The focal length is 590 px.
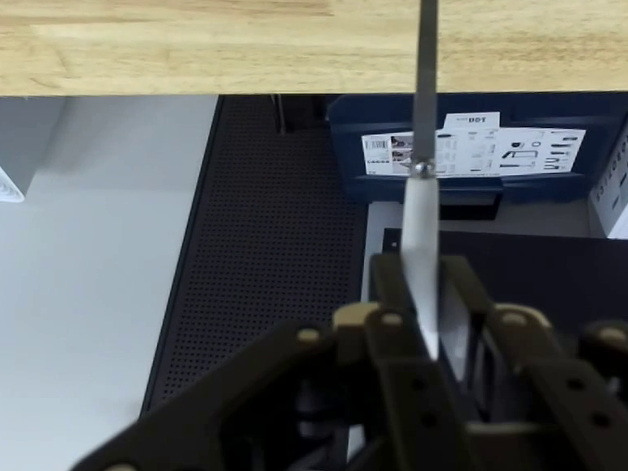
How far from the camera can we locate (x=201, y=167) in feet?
3.507

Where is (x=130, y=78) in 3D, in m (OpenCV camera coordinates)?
(-0.136, -0.117, 0.440)

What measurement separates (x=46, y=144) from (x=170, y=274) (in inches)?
14.34

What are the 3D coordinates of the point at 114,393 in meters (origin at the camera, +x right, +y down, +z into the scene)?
(-0.308, 0.244, 0.921)

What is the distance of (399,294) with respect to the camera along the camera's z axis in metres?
0.142

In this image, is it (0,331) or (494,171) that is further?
(0,331)

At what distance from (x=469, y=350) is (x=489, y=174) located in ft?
2.544

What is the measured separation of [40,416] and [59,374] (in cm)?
6.7

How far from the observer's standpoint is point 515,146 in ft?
2.658

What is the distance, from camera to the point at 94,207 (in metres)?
1.062

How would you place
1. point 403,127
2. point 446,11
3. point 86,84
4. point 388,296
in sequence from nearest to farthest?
point 388,296
point 446,11
point 86,84
point 403,127

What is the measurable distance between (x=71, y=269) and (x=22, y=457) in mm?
302

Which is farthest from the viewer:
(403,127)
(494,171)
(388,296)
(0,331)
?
(0,331)

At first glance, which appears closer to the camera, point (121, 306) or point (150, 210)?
point (121, 306)

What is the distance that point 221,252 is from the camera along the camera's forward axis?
3.242 ft

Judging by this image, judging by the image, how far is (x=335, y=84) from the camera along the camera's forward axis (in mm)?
423

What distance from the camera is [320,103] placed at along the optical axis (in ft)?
2.910

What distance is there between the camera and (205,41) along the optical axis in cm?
40.0

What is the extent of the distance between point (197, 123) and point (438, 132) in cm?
50.9

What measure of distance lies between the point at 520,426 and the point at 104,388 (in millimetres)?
925

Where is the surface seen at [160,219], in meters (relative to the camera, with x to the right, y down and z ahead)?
(-0.268, -0.028, 1.038)

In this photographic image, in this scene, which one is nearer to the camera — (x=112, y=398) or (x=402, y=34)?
(x=402, y=34)

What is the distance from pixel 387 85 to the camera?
1.369 feet
